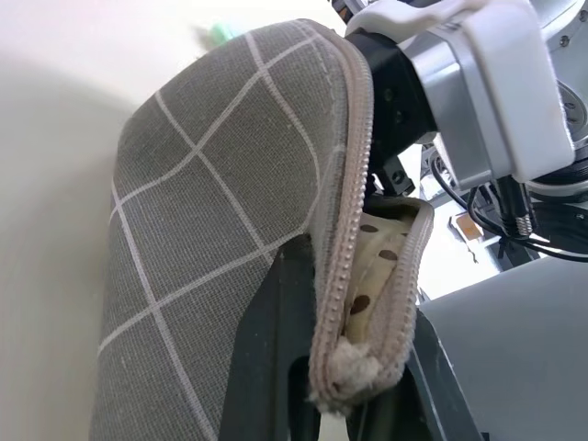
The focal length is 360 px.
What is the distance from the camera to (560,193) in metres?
0.264

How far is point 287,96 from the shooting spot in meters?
0.102

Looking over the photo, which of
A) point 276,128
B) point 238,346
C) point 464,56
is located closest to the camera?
point 238,346

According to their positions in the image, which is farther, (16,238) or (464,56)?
(16,238)

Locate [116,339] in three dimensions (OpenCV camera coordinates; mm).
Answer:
(-51, 34, 106)

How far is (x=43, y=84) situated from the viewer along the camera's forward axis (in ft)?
0.496

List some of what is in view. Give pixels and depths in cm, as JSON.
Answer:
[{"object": "grey plaid pouch", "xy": [212, 203], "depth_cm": 11.4}]

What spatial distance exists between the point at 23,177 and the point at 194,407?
0.328 ft

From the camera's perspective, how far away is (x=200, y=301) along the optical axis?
0.322 feet

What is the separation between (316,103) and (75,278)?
0.094 metres

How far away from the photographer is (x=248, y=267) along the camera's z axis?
0.100 metres

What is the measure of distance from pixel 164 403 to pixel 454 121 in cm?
10.1

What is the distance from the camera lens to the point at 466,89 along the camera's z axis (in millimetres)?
84

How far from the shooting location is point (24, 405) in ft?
0.313

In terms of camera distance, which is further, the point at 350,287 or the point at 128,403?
the point at 128,403

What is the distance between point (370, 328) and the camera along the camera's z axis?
0.201 ft

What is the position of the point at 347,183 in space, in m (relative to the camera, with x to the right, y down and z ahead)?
(0.012, -0.008, 0.073)
